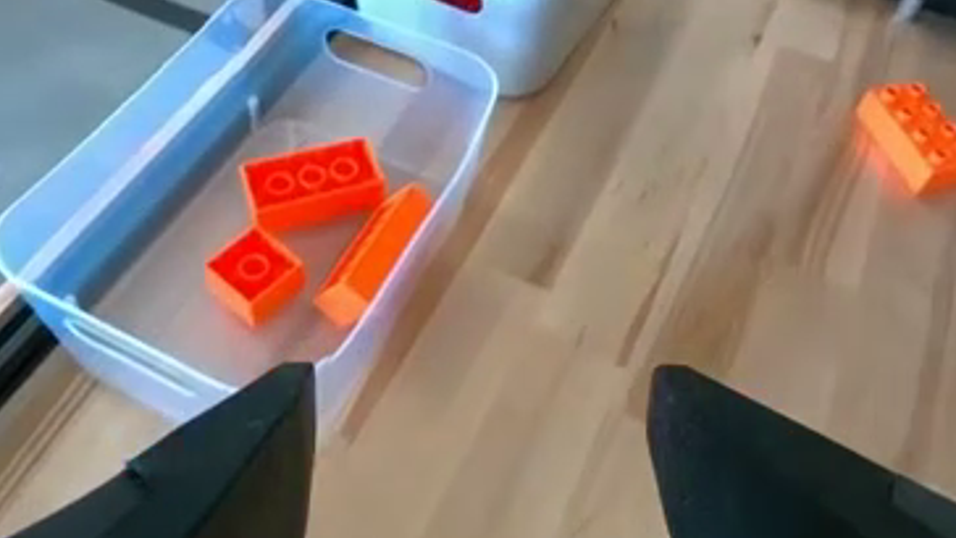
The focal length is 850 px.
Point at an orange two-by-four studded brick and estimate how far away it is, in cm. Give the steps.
Position in the image: (313, 185)
Edge pixels: (247, 201), (380, 171)
Apparent size = √((380 - 247)² + (201 - 171)²) = 136 px
True size ≈ 6.7 cm
Depth = focal length · true size / apparent size = 850 · 6.7 / 136 = 41.9 cm
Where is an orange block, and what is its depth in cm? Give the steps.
Position in the image: (907, 124)
Edge pixels: (880, 87), (955, 185)
Apparent size = √((955 - 880)² + (185 - 87)²) = 123 px
True size ≈ 6.9 cm
Depth = focal length · true size / apparent size = 850 · 6.9 / 123 = 47.7 cm
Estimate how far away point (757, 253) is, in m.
0.432
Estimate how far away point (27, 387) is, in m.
0.370
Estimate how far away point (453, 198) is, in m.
0.389
